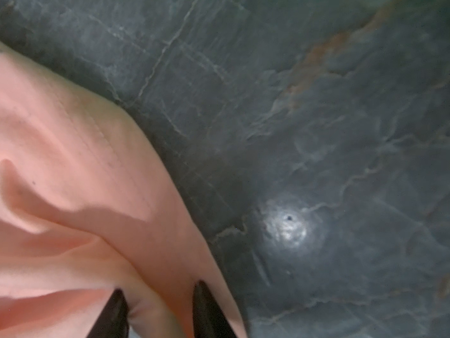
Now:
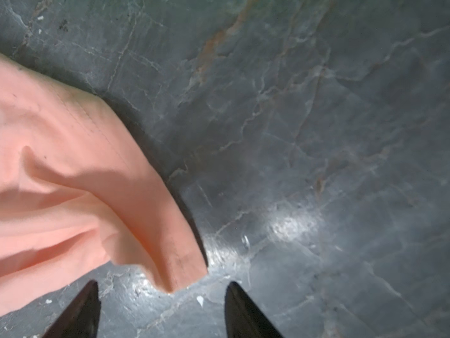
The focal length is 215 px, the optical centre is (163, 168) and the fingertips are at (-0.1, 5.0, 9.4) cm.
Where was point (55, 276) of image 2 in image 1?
out of view
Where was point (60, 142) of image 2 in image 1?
[57, 166]
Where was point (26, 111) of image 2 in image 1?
[8, 112]
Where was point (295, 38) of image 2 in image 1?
out of view
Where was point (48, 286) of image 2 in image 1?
out of view
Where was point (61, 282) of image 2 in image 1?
out of view
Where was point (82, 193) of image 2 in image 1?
[88, 238]
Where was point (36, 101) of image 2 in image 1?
[24, 105]
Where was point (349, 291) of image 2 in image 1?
out of view
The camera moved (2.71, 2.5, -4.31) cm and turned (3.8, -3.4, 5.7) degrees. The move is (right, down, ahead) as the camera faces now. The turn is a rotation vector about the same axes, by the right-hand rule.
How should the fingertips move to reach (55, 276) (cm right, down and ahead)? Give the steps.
Same point in image 1: out of view, so can't triangulate
Depth by eye ≈ 15.4 cm
Right of the camera ≈ -7.7 cm
Down from the camera ≈ 7.2 cm
From the fingertips = (right, down, depth) - fingertips = (-7.7, 7.2, 15.4) - (-0.1, 5.0, 9.4) = (-7.6, 2.2, 6.0) cm
If I closed now, would that point be between the fingertips? no
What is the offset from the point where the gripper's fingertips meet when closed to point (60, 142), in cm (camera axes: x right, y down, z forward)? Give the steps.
Same point in image 1: (57, 166)
Lens distortion: small
With the camera's turn undone = (57, 166) rotated by (-3.8, 3.4, -5.7) degrees = (73, 190)
Disparity in y = 190 - 142 = 48 px
Pixels from centre = 190 - 168 = 22 px
Depth = (focal length × move down - pixels from centre × move ahead) / disparity = (215 × 2.5 - 22 × (-4.31)) / 48 = (537.5 - (-94.82)) / 48 = 632.32 / 48 = 13.2 cm
Right of the camera = (x - centre x) × depth / focal length = (60 - 163) × 13.2 / 215 = -6.3 cm
Down from the camera = (y - centre y) × depth / focal length = (142 - 168) × 13.2 / 215 = -1.6 cm
From the fingertips = (right, down, depth) - fingertips = (-6.3, -1.6, 13.2) - (-0.1, 5.0, 9.4) = (-6.2, -6.6, 3.8) cm
If I closed now, would that point be between the fingertips? no
